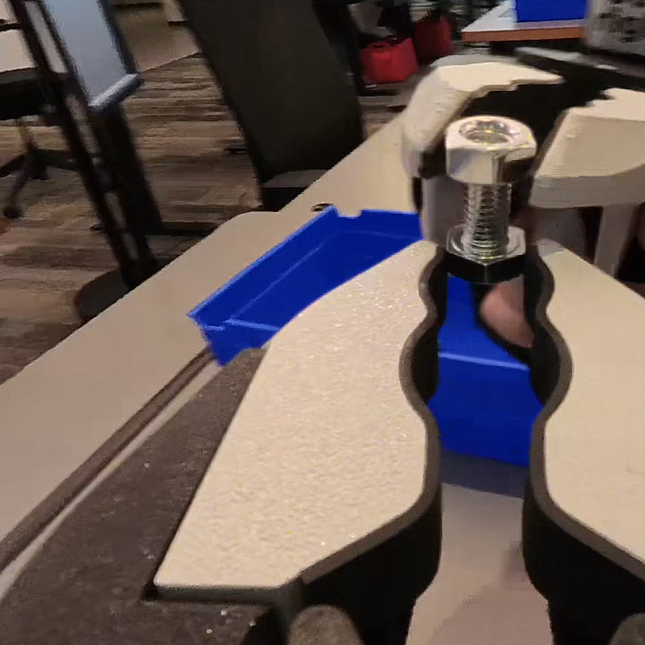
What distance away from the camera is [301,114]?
1.551 m

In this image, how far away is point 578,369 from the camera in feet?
0.281

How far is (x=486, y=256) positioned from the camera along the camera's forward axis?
12.2 centimetres

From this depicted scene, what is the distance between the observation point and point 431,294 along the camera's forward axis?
109 mm

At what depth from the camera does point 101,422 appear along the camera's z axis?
1.968 ft

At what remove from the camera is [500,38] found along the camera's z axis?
177.4cm

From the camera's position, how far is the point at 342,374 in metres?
0.093

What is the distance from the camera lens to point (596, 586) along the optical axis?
6.5 cm

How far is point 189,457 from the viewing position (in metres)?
0.085
